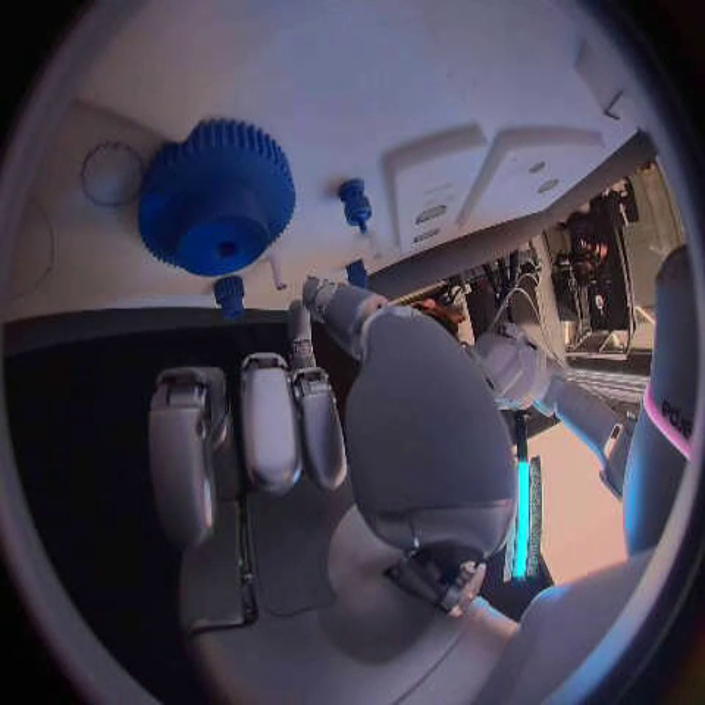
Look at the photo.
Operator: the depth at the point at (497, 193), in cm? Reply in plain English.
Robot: Roughly 10.8 cm from the viewpoint.
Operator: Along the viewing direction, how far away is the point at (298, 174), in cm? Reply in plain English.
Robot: 7.1 cm from the camera.
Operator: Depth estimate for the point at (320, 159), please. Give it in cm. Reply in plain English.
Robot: Its depth is about 6.7 cm.
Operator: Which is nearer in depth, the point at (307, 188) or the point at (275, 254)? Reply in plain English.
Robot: The point at (307, 188) is closer to the camera.
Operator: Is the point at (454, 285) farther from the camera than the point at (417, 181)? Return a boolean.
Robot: true
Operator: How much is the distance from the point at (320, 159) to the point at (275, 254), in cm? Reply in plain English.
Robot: 7.1 cm
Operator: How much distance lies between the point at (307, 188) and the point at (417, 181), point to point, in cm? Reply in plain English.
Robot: Somewhere around 5.7 cm.
